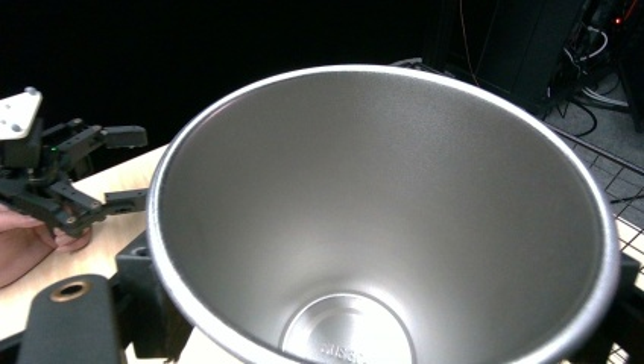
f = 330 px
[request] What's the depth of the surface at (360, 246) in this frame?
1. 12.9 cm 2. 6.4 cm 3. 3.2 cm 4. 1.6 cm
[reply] 1.
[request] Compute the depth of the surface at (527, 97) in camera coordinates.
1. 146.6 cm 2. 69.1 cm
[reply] 1.
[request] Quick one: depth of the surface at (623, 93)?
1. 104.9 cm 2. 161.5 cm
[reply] 2.
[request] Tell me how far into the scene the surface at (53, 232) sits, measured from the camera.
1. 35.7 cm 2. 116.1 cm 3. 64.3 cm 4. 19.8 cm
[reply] 1.
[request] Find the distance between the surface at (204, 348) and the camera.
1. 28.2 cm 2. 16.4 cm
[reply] 1.
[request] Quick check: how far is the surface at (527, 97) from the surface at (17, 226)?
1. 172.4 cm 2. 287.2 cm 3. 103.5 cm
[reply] 1.
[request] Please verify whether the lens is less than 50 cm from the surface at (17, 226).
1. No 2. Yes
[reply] 2.
